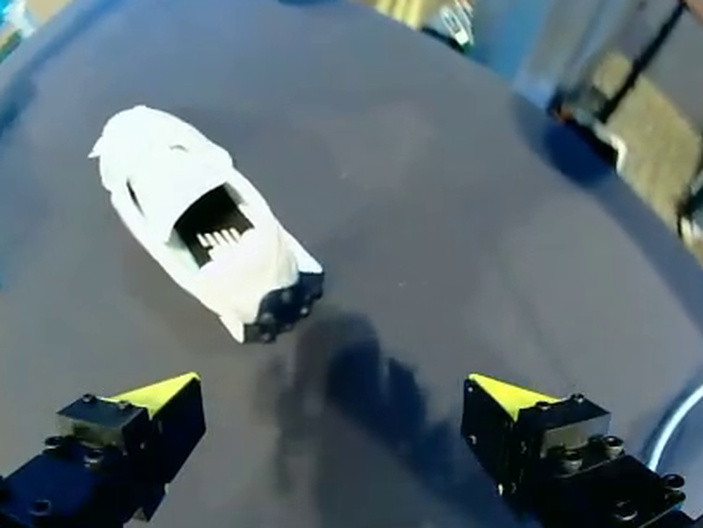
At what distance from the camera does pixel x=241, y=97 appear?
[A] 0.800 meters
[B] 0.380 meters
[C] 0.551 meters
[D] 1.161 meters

[B] 0.380 meters

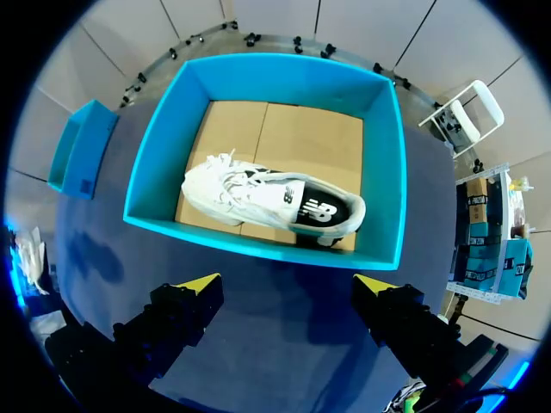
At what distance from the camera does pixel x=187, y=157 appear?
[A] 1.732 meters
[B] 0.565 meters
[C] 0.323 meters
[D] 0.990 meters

[C] 0.323 meters

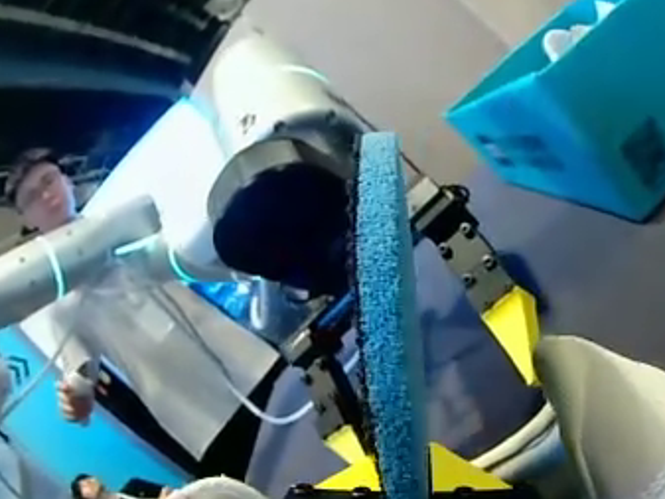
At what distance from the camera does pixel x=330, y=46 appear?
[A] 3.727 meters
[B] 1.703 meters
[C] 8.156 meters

[B] 1.703 meters

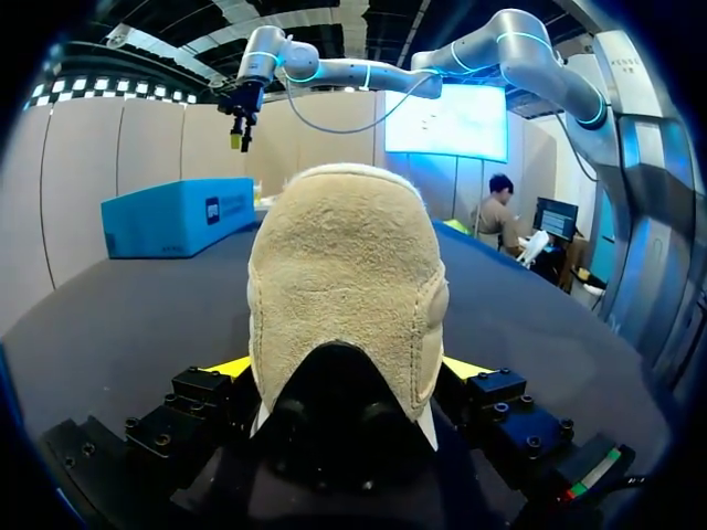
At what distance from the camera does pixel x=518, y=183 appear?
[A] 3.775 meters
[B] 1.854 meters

[B] 1.854 meters

